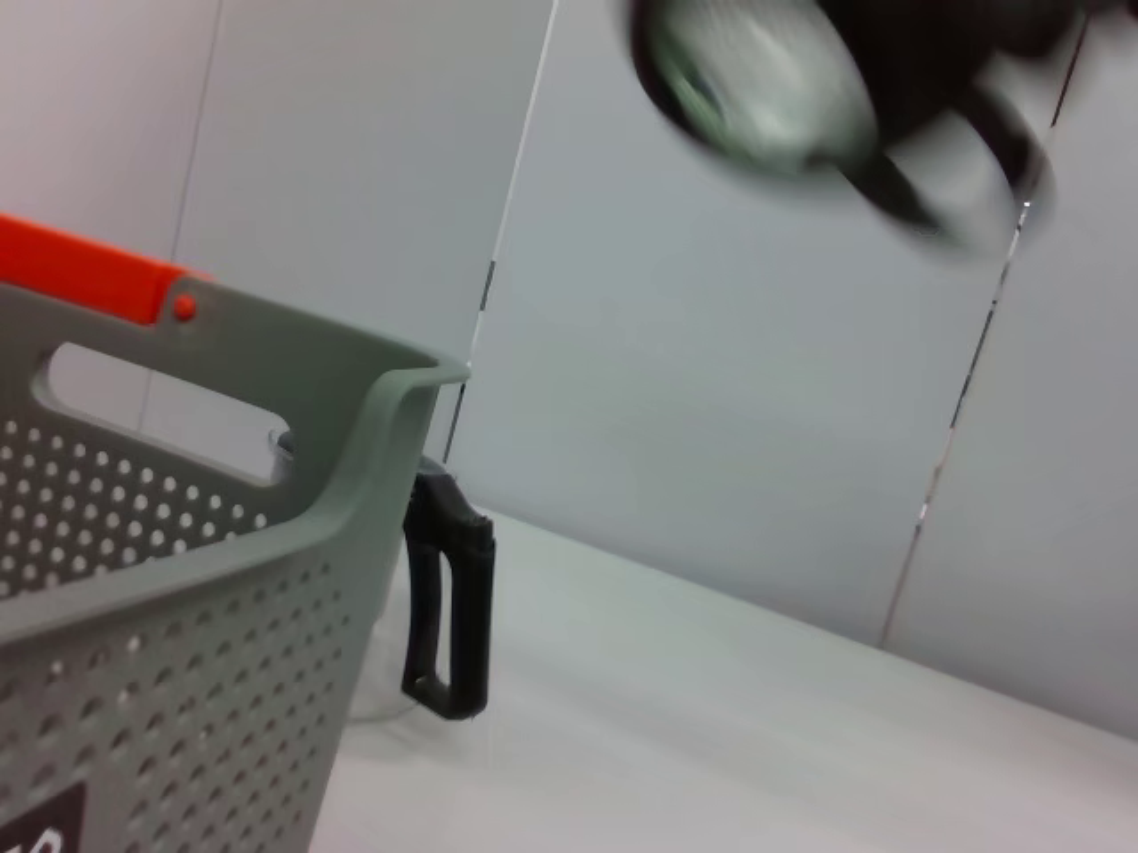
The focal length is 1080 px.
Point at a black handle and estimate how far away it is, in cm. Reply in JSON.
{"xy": [445, 525], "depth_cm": 48.1}
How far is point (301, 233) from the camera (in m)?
0.668
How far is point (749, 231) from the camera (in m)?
0.869
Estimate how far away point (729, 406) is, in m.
0.886
